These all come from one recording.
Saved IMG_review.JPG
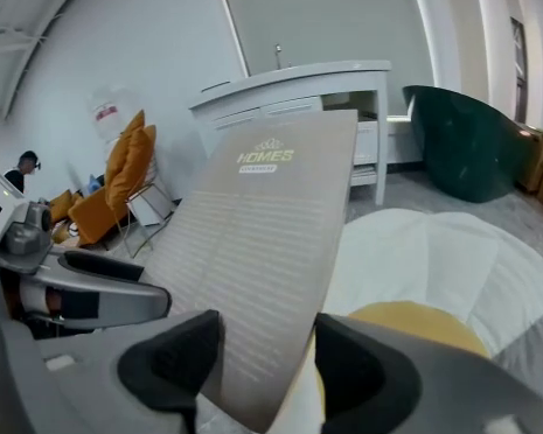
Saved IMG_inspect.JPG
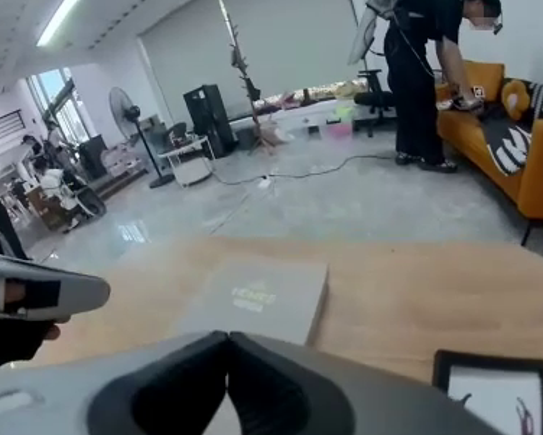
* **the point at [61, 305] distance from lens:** 9.6 cm
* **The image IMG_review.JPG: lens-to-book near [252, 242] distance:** 11.0 cm
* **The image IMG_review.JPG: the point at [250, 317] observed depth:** 9.0 cm
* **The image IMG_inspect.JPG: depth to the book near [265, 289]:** 30.0 cm
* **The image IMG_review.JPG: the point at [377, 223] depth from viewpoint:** 50.9 cm
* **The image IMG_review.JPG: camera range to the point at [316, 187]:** 11.5 cm
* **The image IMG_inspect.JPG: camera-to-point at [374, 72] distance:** 211.2 cm
